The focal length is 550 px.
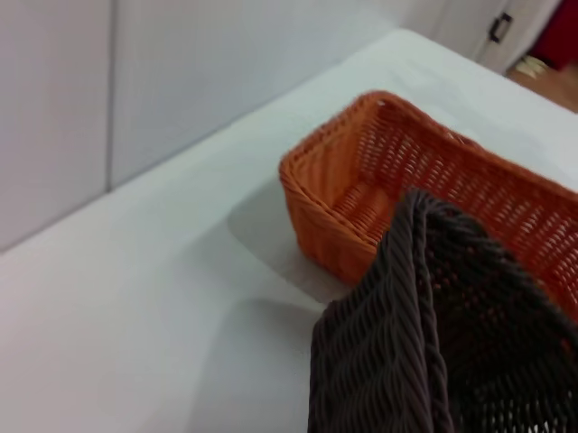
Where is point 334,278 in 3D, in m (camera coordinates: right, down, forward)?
(0.052, 0.060, 0.552)

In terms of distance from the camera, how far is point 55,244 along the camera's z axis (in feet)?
1.642

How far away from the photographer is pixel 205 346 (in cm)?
46.5

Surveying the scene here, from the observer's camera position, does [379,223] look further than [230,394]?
Yes

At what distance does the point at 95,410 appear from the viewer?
408mm

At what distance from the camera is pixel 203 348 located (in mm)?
464

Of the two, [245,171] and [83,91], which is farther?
[245,171]

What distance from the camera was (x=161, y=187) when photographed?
0.582 meters

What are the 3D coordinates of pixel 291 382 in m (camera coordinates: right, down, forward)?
(0.007, 0.137, 0.463)

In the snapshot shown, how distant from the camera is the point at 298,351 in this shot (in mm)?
485

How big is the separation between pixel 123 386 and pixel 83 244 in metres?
0.147

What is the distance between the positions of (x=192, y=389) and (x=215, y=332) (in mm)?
56

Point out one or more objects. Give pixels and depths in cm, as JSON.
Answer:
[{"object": "orange basket", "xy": [361, 189], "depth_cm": 67.0}]

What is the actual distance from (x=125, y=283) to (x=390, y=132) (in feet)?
1.159

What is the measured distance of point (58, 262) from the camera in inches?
19.21

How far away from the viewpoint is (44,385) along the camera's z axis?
413mm

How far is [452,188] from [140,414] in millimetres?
429
